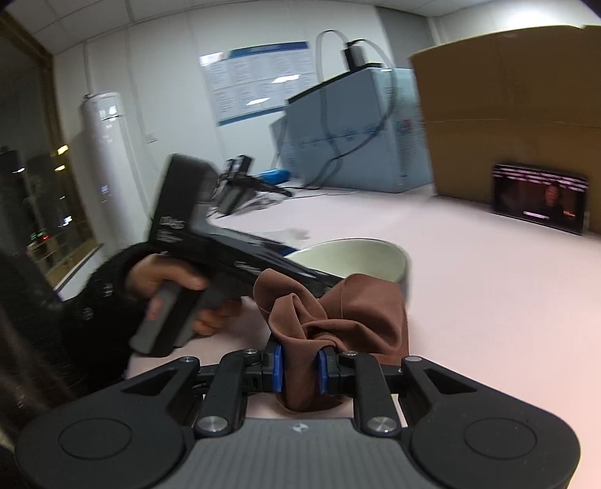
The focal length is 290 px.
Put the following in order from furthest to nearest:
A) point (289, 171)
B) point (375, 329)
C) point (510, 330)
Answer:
point (289, 171)
point (510, 330)
point (375, 329)

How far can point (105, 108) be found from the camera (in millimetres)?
1723

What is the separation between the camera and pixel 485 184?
0.40 metres

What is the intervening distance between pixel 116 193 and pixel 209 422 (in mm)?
2378

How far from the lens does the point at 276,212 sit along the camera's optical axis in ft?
2.26

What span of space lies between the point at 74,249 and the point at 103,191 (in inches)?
33.98

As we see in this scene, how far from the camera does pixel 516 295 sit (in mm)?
200

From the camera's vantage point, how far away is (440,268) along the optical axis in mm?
277

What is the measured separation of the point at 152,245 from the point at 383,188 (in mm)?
540

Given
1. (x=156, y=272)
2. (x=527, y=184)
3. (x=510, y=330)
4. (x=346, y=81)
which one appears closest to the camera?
(x=510, y=330)

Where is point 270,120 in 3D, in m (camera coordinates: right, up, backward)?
(-0.306, 1.286, -2.804)

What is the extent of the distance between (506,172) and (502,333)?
0.29 meters

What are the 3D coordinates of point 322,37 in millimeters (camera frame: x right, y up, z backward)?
(264, 2471, -2796)

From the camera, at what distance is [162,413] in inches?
2.09

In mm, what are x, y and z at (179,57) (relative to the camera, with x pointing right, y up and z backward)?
(-1187, 1893, -2259)

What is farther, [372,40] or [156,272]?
[372,40]

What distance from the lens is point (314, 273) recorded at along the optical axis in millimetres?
192

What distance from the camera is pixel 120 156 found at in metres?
1.89

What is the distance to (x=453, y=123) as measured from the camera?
1.370ft

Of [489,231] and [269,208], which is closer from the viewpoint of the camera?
[489,231]

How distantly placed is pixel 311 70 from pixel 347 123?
276.8 cm

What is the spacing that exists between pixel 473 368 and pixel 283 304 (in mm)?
134

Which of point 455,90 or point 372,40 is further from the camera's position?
point 372,40
